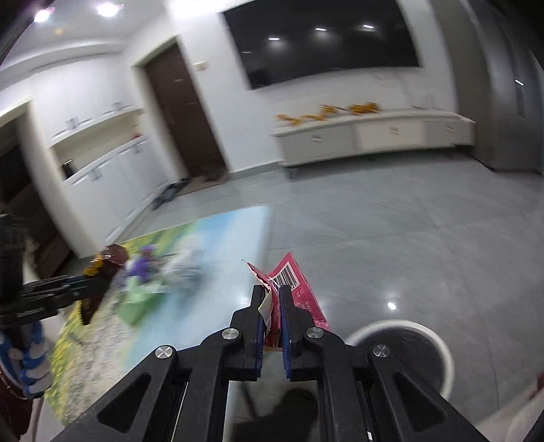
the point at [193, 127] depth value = 256 cm
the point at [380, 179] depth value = 139 cm
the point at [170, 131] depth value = 264 cm
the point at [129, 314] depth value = 31 cm
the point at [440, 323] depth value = 49 cm
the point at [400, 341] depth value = 37 cm
